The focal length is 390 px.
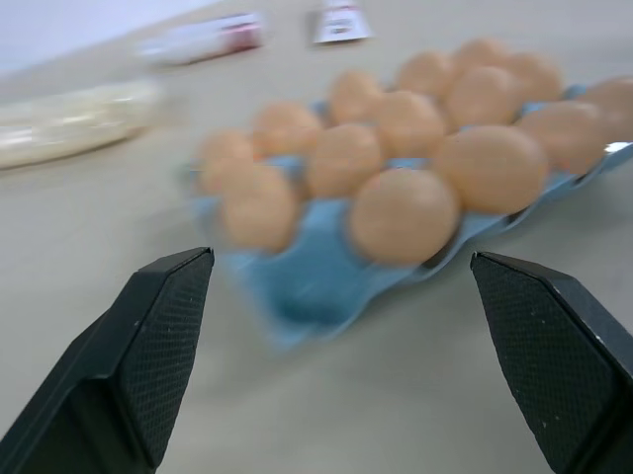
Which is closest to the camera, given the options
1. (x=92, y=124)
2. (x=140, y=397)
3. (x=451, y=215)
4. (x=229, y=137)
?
(x=140, y=397)

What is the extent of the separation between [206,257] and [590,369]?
3.23 inches

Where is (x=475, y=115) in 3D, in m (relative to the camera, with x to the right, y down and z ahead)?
(0.078, -0.061, 0.189)

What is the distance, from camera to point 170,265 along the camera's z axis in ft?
0.263

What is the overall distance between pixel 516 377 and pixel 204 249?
78mm

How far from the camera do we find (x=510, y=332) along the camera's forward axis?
0.274 feet

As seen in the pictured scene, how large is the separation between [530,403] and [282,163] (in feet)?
0.481

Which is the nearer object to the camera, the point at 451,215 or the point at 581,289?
the point at 581,289

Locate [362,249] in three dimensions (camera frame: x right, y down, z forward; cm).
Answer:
(1.8, 0.4, 15.1)

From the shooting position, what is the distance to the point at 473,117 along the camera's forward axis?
7.48 inches

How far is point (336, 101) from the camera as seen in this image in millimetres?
209

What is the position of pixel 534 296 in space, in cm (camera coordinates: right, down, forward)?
(4.2, 1.1, 7.5)

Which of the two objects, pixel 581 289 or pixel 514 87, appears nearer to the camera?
pixel 581 289

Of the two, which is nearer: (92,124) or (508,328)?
(508,328)

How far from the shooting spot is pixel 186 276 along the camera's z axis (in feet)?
0.272

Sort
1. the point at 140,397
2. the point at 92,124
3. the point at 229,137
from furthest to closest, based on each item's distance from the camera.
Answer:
1. the point at 92,124
2. the point at 229,137
3. the point at 140,397

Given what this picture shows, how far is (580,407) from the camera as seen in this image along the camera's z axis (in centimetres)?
6.3

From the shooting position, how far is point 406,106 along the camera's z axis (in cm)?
18.0

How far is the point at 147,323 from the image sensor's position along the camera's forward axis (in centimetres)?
6.4

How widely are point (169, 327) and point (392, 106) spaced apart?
15.0 centimetres

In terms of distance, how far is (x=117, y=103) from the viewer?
325 mm

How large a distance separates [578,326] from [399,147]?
131mm
